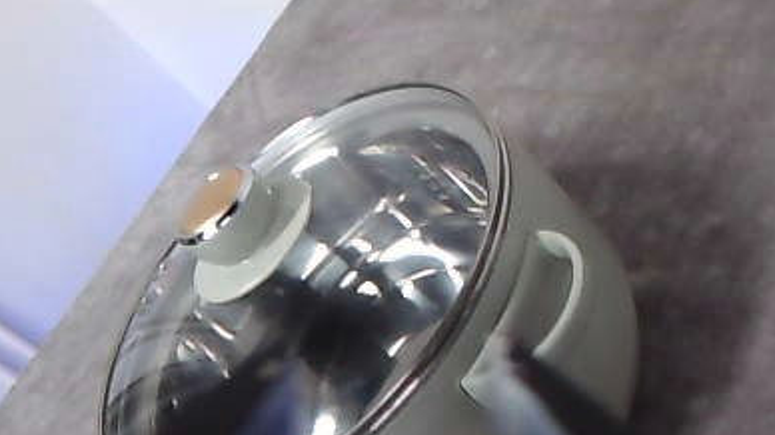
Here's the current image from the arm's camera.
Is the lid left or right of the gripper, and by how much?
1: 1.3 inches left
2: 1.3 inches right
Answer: 1
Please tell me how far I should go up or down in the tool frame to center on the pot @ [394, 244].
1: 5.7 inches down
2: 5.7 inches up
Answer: 1
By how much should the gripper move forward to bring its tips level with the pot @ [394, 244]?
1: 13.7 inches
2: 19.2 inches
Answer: 1
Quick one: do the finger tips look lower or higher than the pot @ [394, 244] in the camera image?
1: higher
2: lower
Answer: 2
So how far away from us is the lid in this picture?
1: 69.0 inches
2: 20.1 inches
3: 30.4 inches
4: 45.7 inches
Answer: 2
